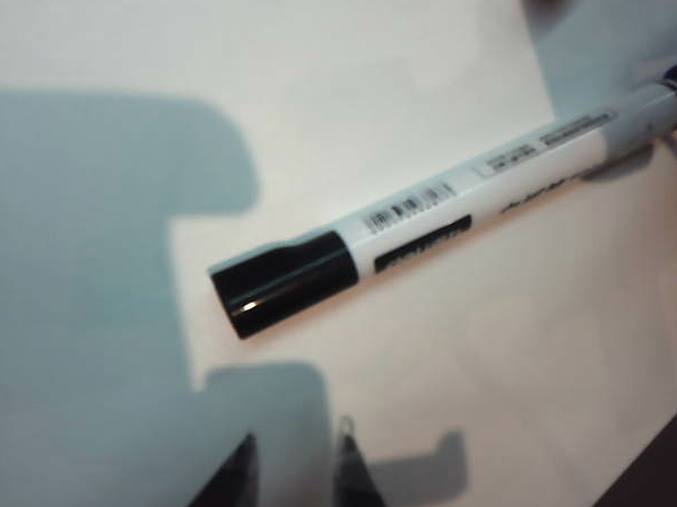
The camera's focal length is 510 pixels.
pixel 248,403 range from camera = 127 mm.
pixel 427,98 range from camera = 136 mm.
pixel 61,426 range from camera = 117 mm.
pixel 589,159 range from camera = 135 mm.
